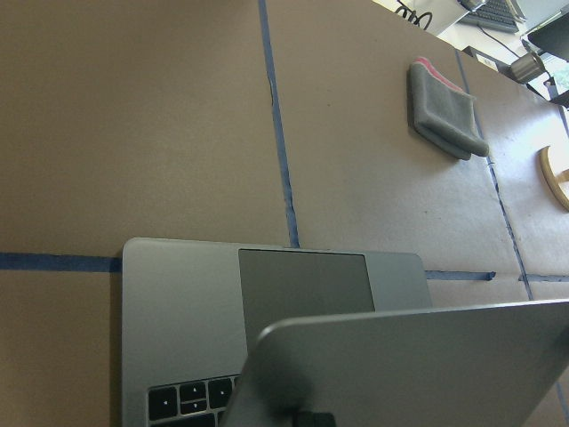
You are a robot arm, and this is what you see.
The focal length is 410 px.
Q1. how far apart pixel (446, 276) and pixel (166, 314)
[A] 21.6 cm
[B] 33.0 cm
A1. [B] 33.0 cm

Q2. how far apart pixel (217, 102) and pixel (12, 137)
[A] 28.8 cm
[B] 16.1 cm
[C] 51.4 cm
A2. [B] 16.1 cm

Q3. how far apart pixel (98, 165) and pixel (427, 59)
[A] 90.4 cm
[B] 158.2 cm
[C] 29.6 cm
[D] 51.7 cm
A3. [D] 51.7 cm

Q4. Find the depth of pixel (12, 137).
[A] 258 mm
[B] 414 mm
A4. [A] 258 mm

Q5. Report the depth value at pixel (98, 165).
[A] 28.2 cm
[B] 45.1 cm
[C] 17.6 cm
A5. [A] 28.2 cm

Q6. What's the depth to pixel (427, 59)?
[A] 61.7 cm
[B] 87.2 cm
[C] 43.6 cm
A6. [A] 61.7 cm

